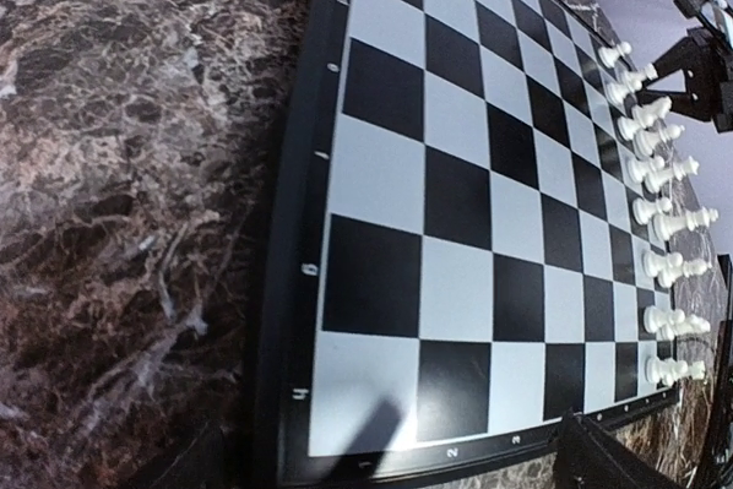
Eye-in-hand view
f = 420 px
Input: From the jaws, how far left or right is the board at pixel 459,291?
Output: Roughly 0.023 m to the right for the board at pixel 459,291.
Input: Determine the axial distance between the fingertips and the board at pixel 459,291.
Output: Still 0.054 m.
